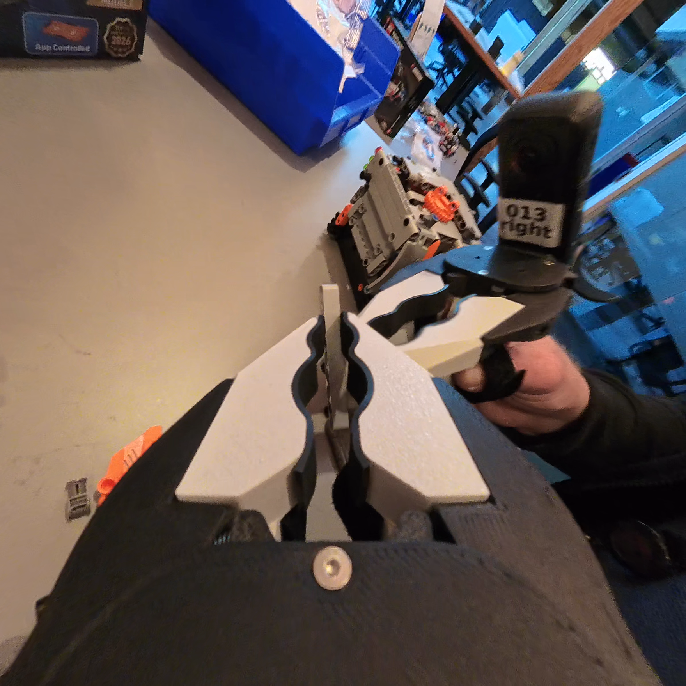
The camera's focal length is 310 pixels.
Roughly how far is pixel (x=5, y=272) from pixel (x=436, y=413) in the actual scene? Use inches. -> 8.8 in
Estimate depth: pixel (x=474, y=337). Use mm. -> 152 mm
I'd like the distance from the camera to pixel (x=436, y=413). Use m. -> 0.083 m
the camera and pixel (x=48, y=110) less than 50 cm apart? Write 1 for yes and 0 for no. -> 1
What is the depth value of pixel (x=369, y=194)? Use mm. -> 284 mm
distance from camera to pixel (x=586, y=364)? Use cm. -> 339.6 cm
